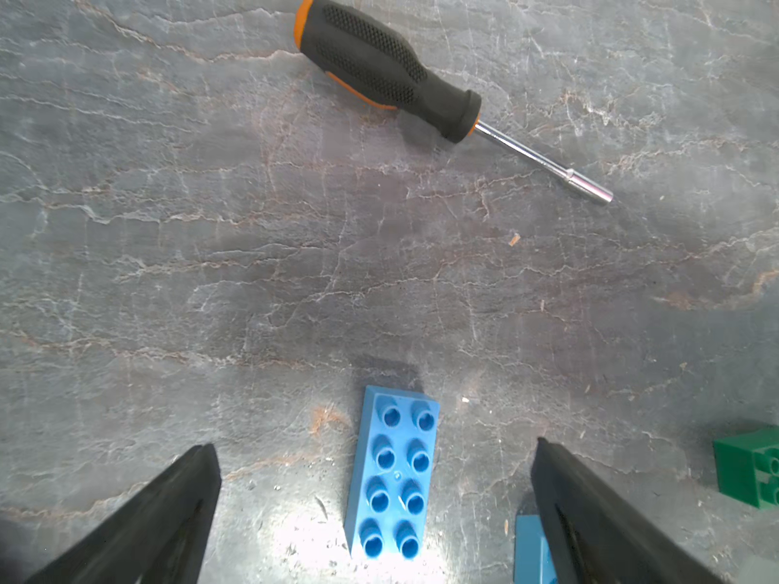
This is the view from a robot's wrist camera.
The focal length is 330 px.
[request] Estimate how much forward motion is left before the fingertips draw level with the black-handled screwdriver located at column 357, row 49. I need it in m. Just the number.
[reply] 0.110
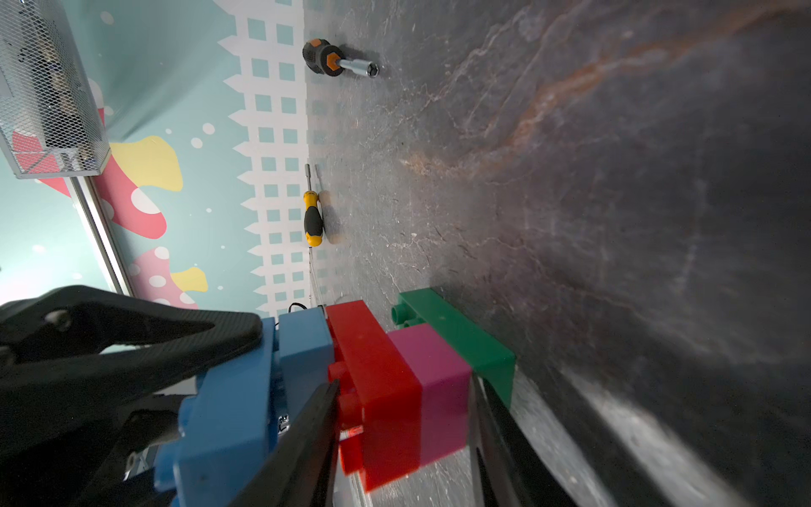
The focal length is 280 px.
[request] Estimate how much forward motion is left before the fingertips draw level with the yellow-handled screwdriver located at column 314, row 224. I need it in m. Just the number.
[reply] 0.401
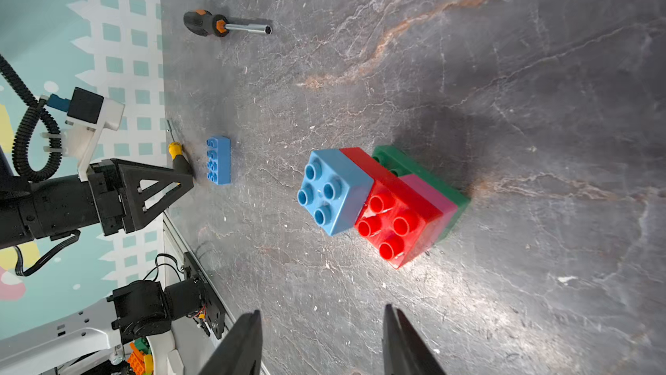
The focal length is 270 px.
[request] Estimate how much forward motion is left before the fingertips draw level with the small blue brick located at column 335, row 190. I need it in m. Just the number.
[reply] 0.054
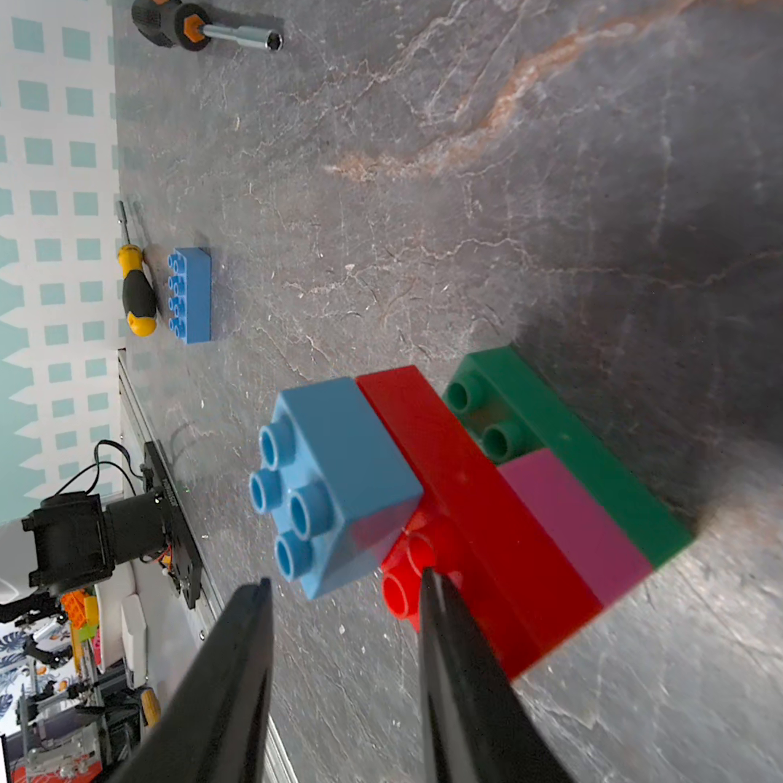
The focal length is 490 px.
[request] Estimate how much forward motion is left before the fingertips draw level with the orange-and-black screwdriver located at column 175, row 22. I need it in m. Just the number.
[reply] 0.298
